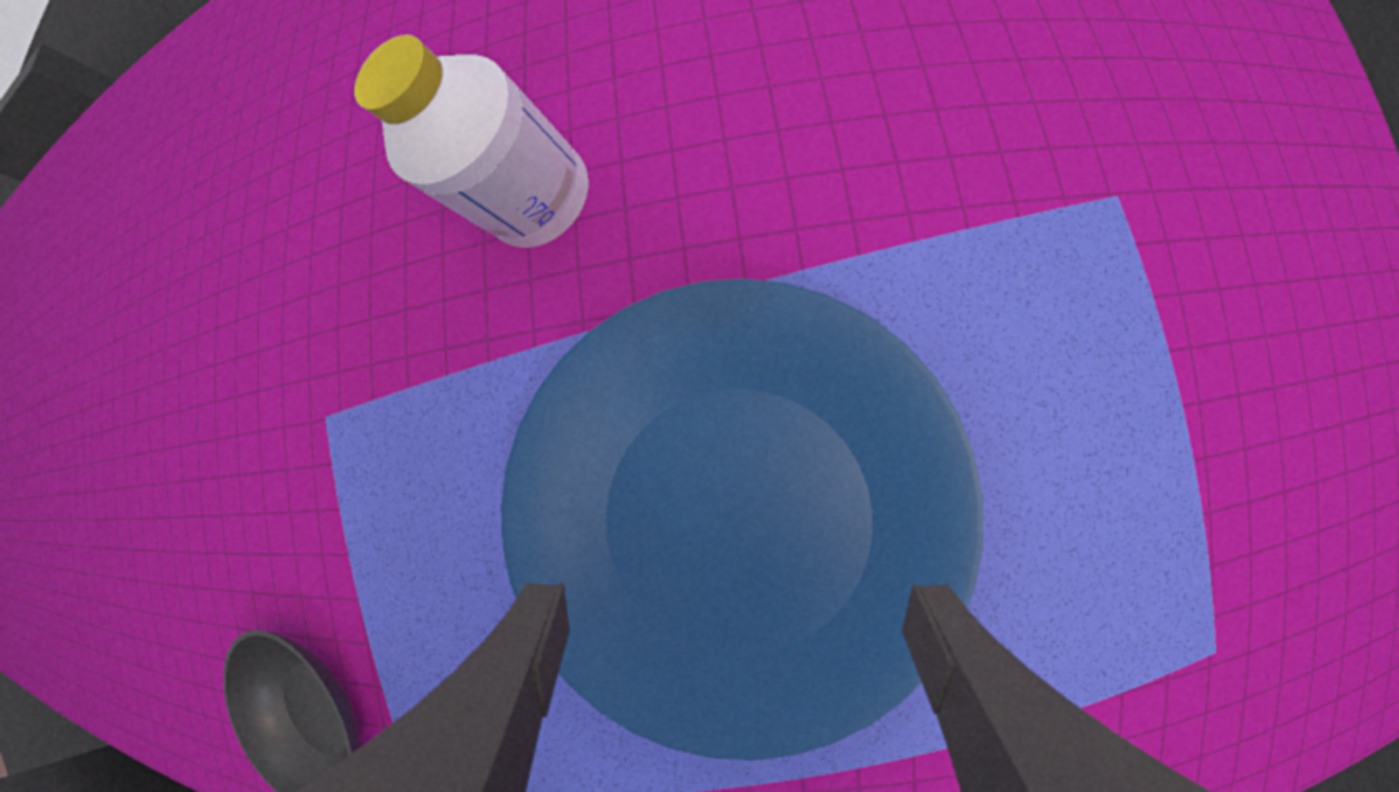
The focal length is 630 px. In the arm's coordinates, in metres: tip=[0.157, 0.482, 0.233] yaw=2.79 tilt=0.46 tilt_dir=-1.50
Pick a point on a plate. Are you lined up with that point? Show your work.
Plate: at (741, 515)
Where the gripper would land: (788, 522)
Gap right in the image ≈ -0.020 m
Gap up in the image ≈ 0.002 m
Image right, in the arm's axes = (cos(yaw), sin(yaw)) = (cos(2.79), sin(2.79)) = (-0.939, 0.344)
Image up, in the arm's axes = (-sin(yaw), cos(yaw)) = (-0.344, -0.939)
Move = gap right × image right + gap up × image up = -0.020 × (-0.939, 0.344) + 0.002 × (-0.344, -0.939) = (0.018, -0.009) m
Goal = tip + move = (0.157, 0.482) + (0.018, -0.009) = (0.175, 0.473) m
Distance to move = √(0.018² + (-0.009)²) = 0.02012 m
Lined up (within 0.02 m)? 0.02012 ≥ 0.02, so no
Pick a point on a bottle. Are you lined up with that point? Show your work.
Bottle: at (472, 141)
Where the gripper would land: (788, 522)
Gap right in the image ≈ -0.105 m
Gap up in the image ≈ 0.136 m
Image right, in the arm's axes = (cos(yaw), sin(yaw)) = (cos(2.79), sin(2.79)) = (-0.939, 0.344)
Image up, in the arm's axes = (-sin(yaw), cos(yaw)) = (-0.344, -0.939)
Move = gap right × image right + gap up × image up = -0.105 × (-0.939, 0.344) + 0.136 × (-0.344, -0.939) = (0.052, -0.164) m
Goal = tip + move = (0.157, 0.482) + (0.052, -0.164) = (0.209, 0.318) m
Distance to move = √(0.052² + (-0.164)²) = 0.172 m
Lined up (within 0.02 m)? 0.172 ≥ 0.02, so no
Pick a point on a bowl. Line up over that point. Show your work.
Bowl: at (286, 710)
Where the gripper would land: (788, 522)
Gap right in the image ≈ -0.300 m
Gap up in the image ≈ -0.146 m
Image right, in the arm's axes = (cos(yaw), sin(yaw)) = (cos(2.79), sin(2.79)) = (-0.939, 0.344)
Image up, in the arm's axes = (-sin(yaw), cos(yaw)) = (-0.344, -0.939)
Move = gap right × image right + gap up × image up = -0.300 × (-0.939, 0.344) + (-0.146) × (-0.344, -0.939) = (0.332, 0.034) m
Goal = tip + move = (0.157, 0.482) + (0.332, 0.034) = (0.489, 0.516) m
Distance to move = √(0.332² + 0.034²) = 0.334 m
Already lined up (within 0.02 m)? 0.334 ≥ 0.02, so no
